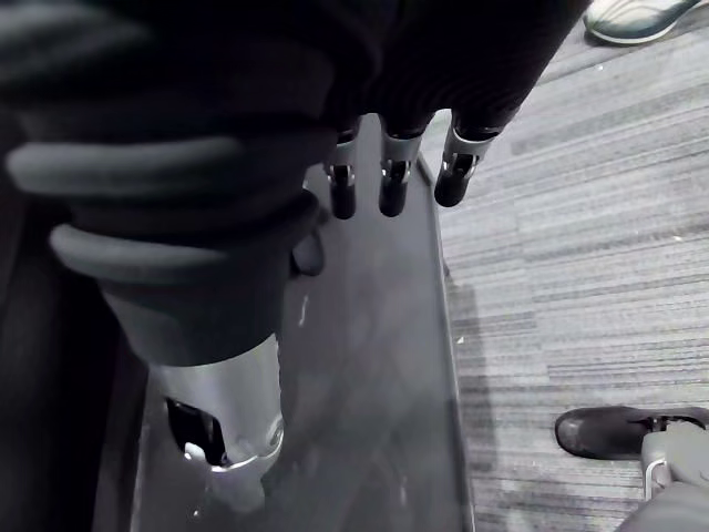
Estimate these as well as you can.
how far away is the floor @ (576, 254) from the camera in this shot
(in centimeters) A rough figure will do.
About 60 cm.
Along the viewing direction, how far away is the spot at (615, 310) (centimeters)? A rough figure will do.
About 55 cm.
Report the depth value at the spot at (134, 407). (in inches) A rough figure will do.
About 3 in.
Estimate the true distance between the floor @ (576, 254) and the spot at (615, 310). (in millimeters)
About 114 mm.
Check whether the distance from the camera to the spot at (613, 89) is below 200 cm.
Yes.
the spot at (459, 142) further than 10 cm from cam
Yes.
